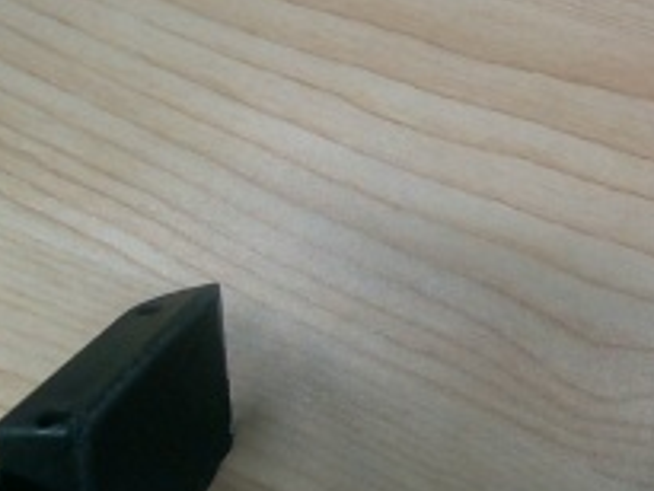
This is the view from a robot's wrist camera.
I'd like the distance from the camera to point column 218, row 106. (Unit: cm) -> Close to 13.8 centimeters.
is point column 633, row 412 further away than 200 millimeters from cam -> no
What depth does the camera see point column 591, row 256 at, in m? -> It's roughly 0.110 meters from the lens.
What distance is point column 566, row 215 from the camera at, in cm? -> Depth: 11.5 centimeters.
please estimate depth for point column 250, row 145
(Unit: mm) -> Somewhere near 132 millimeters.
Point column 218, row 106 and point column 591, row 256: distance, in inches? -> My estimate is 2.9 inches.
